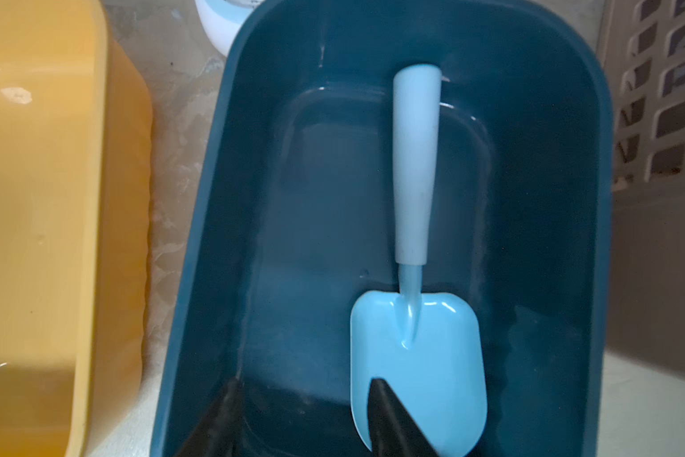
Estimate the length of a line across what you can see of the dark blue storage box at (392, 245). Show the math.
Physical size ≈ 16.7 cm
Opposite edges: (191, 229), (607, 262)
Size in the image = √((607 − 191)² + (262 − 229)²) = 417 px
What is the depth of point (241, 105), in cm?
14.1
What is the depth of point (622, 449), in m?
0.17
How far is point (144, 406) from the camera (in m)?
0.18
